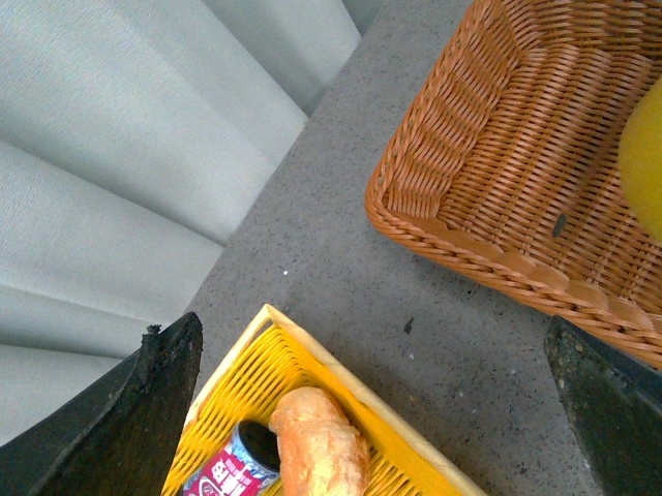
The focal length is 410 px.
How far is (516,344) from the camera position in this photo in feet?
0.907

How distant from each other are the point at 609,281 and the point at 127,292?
36.7 centimetres

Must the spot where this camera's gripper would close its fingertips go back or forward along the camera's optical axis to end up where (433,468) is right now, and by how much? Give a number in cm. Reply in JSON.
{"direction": "forward", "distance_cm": 11.1}

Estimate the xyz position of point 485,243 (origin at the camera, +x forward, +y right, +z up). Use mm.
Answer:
(297, 112, 8)

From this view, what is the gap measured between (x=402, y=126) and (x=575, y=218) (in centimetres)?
13.3

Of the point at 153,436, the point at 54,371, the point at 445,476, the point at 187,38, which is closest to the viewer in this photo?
the point at 153,436

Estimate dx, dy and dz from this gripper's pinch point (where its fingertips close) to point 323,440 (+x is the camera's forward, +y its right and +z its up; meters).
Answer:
(0.151, -0.015, -0.096)

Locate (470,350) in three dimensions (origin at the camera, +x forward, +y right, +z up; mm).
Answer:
(288, 98, -68)

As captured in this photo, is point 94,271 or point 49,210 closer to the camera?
point 49,210

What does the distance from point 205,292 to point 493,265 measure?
0.963 feet

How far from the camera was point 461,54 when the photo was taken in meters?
0.298

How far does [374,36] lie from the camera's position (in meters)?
0.449

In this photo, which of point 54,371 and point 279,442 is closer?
point 279,442

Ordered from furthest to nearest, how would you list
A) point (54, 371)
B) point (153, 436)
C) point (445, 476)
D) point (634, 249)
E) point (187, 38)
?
point (54, 371) → point (187, 38) → point (634, 249) → point (445, 476) → point (153, 436)

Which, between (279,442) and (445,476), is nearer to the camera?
(445,476)

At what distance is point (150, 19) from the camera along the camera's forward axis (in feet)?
0.929

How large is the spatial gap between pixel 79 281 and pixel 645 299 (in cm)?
38.9

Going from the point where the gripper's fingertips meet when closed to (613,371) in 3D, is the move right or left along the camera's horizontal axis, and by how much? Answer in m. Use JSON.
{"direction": "right", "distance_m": 0.044}

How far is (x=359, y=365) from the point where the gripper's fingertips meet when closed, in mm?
230

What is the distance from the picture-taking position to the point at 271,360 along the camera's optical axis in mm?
310

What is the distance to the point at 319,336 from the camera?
13.63 inches

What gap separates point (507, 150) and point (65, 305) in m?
0.376

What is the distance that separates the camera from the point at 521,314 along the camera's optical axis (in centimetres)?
28.1

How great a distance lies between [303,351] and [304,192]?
18.2cm

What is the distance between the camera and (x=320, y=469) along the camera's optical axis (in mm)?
245

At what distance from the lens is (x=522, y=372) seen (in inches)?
10.58

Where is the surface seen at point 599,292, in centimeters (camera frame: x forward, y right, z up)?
(24.6, 16.2, -2.3)
